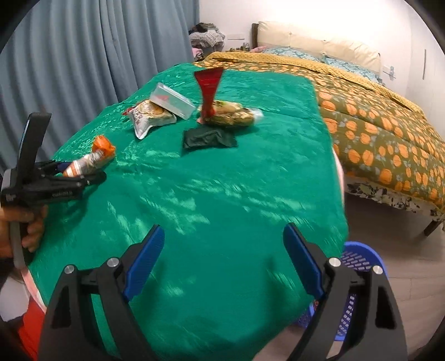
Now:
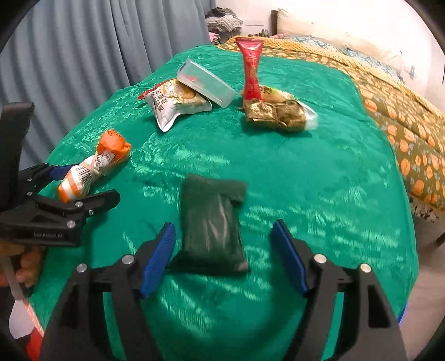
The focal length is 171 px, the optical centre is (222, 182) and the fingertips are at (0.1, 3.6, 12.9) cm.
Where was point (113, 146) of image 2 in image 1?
[102, 145]
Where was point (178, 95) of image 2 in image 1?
[150, 112]
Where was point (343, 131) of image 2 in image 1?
[280, 128]
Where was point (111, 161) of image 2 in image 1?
[101, 156]
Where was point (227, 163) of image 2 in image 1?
[179, 157]
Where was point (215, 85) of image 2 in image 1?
[179, 103]
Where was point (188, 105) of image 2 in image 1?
[158, 119]
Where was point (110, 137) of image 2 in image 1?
[100, 140]
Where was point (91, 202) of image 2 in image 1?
[88, 177]
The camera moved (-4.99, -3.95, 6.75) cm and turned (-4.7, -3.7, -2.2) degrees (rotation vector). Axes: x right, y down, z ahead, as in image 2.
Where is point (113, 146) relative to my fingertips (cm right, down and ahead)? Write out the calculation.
Same point in image 1: (102, 145)
Lens distortion: too large to triangulate
Depth ≈ 15.1 cm
Right of the camera ≈ -11.5 cm
Down from the camera ≈ -3.9 cm
From the fingertips = (right, down, depth) − fingertips = (-11.5, -3.9, 15.1) − (0.1, 3.6, 12.9) = (-11.6, -7.5, 2.2) cm
Between the fingers? no
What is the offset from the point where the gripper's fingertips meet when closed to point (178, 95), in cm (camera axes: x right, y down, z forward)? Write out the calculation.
Same point in image 1: (150, 112)
Lens distortion: too large to triangulate
Depth ≈ 21.3 cm
Right of the camera ≈ -6.2 cm
Down from the camera ≈ -12.4 cm
From the fingertips = (right, down, depth) − fingertips = (-6.2, -12.4, 21.3) − (0.1, 3.6, 12.9) = (-6.3, -16.0, 8.4) cm
Between the fingers? no
